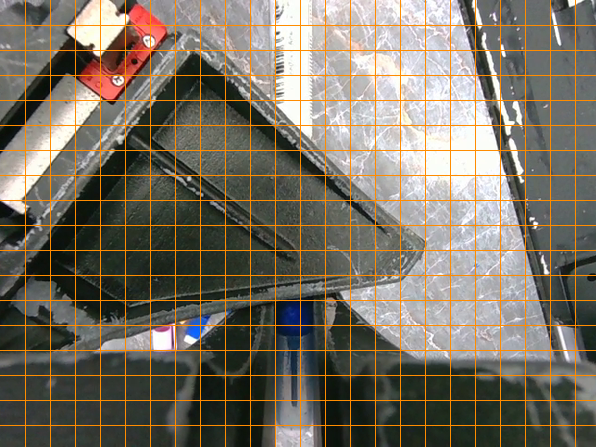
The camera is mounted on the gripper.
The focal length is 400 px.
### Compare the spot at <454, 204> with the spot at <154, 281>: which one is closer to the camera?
The spot at <154, 281>.

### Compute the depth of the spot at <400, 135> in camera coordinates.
26.2 cm.

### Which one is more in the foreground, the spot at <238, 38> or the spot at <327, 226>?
The spot at <327, 226>.

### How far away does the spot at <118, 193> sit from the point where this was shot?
9.3 cm.

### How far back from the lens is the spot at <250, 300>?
10.1 cm.

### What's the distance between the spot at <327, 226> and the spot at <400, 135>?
17.7 cm.

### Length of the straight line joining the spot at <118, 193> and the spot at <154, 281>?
2.3 cm.

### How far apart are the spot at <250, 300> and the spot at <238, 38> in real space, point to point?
21.1 cm.

